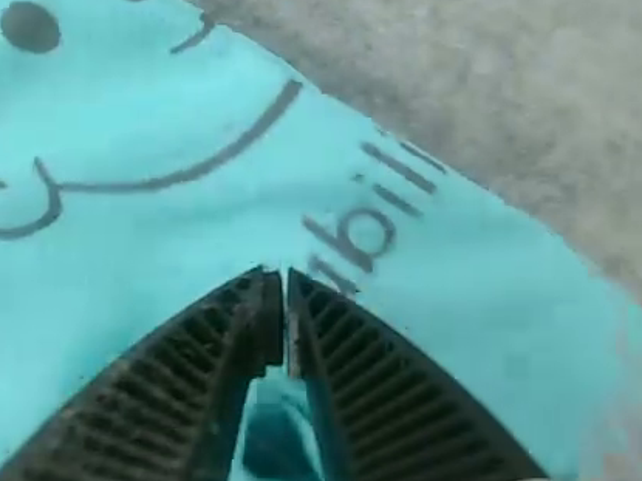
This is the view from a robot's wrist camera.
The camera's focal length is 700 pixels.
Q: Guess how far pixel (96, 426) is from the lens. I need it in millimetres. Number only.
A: 92
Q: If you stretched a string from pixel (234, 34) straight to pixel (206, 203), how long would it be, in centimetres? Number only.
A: 3.7
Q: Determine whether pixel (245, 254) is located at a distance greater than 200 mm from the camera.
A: No
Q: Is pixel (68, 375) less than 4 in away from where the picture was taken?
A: No
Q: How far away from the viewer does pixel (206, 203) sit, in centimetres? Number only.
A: 15.1
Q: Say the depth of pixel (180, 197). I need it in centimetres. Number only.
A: 15.1
